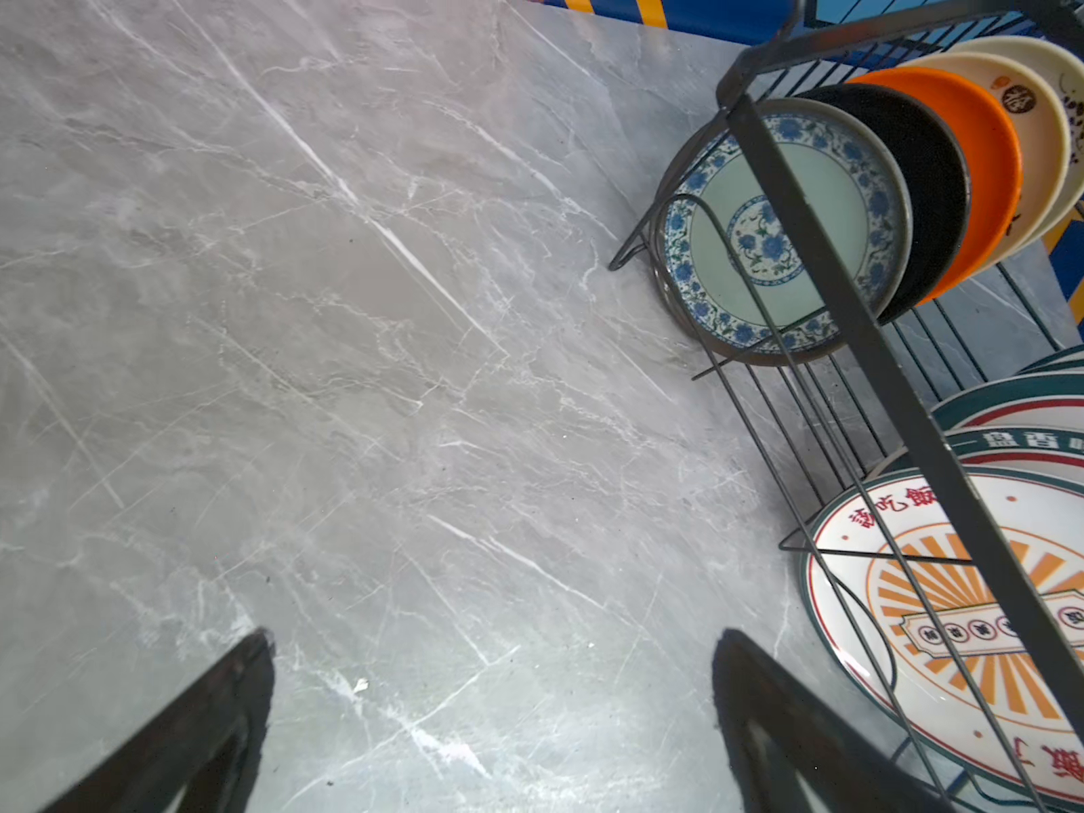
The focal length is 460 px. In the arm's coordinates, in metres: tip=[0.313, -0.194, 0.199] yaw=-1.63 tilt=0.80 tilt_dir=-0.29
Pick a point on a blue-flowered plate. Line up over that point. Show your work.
Blue-flowered plate: at (839, 159)
Going straight down, the gripper lands at: (416, 592)
Gap right in the image ≈ 0.197 m
Gap up in the image ≈ 0.203 m
Image right, in the arm's axes = (cos(yaw), sin(yaw)) = (cos(-1.63), sin(-1.63)) = (-0.059, -0.998)
Image up, in the arm's axes = (-sin(yaw), cos(yaw)) = (0.998, -0.059)
Move = gap right × image right + gap up × image up = 0.197 × (-0.059, -0.998) + 0.203 × (0.998, -0.059) = (0.191, -0.209) m
Target = tip + move = (0.313, -0.194) + (0.191, -0.209) = (0.504, -0.403) m
Distance to move = √(0.191² + (-0.209)²) = 0.283 m
Lined up before moving (within 0.02 m)? 0.283 ≥ 0.02, so no
